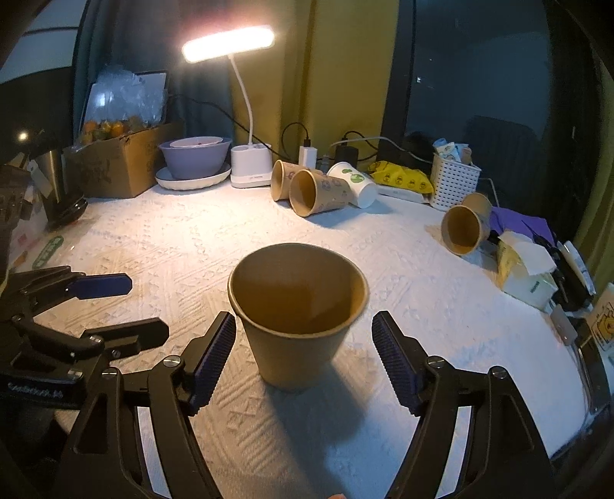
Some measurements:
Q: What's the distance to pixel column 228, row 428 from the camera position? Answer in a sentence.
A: The depth of pixel column 228, row 428 is 11.6 centimetres.
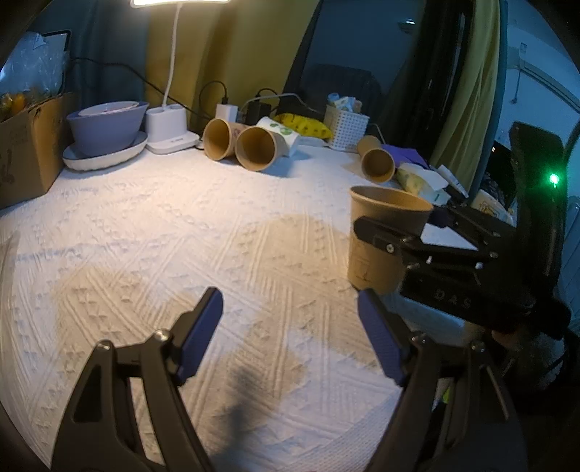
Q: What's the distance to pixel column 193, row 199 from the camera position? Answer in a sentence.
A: The depth of pixel column 193, row 199 is 25.1 centimetres.
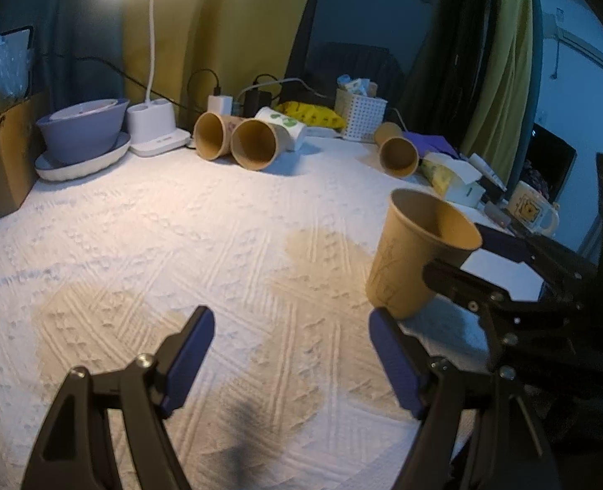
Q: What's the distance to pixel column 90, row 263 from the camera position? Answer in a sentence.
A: The depth of pixel column 90, row 263 is 16.0 centimetres.
